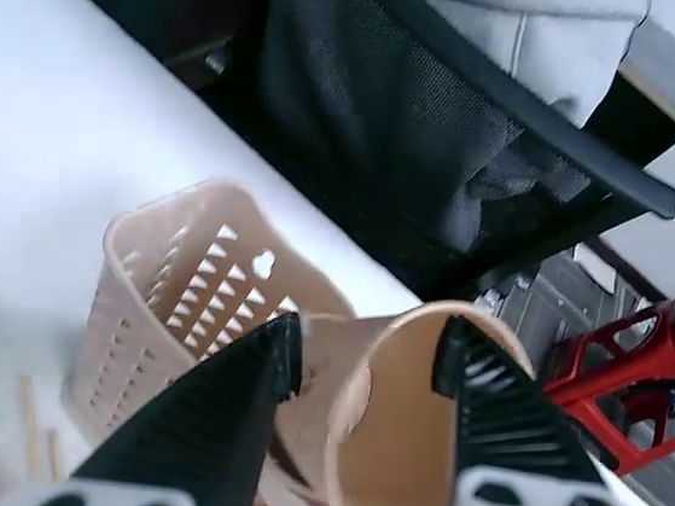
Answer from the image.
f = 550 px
At what distance from the camera does the spot at pixel column 41, row 425 appear? Answer in meters.
Answer:
0.303 meters
Depth of the spot at pixel column 378, row 162 from the viewer? Answer in meters.
Answer:
0.621 meters
At what distance from the camera does the spot at pixel column 17, row 103 appear? Answer in meters.
Answer:
0.416 meters
Tell me the distance from the camera to the spot at pixel column 671, row 170. Answer in meters.
Answer:
1.845 meters
For this image, determine the depth of the spot at pixel column 11, row 471. Answer in meters.
Answer:
0.284 meters
Is the spot at pixel column 431, row 10 less than 0.9 meters from the camera?
Answer:
Yes
What distance separates the spot at pixel column 431, row 10 from the spot at pixel column 378, row 162? Answer in meters.
Answer:
0.227 meters
